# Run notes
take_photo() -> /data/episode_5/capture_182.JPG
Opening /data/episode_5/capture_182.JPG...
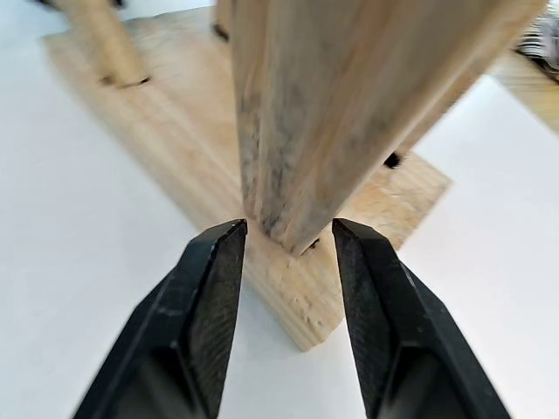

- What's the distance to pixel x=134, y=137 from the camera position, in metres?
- 0.155 meters
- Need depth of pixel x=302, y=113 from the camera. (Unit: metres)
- 0.059 meters
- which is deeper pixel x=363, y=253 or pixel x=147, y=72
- pixel x=147, y=72
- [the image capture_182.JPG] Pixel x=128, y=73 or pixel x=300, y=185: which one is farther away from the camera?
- pixel x=128, y=73
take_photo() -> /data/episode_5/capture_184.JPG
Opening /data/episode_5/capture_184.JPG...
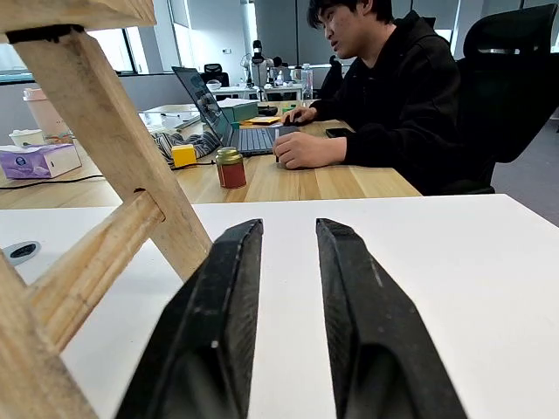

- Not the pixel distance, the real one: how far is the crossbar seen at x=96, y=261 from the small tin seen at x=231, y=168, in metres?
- 0.409 meters
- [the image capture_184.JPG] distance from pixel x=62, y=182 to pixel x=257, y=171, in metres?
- 0.446 meters
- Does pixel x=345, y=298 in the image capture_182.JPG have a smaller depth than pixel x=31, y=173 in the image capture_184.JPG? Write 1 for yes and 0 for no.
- 1
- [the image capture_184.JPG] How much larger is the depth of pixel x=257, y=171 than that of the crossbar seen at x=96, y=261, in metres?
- 0.502 meters
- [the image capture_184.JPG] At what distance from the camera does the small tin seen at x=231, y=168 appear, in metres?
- 0.511 meters
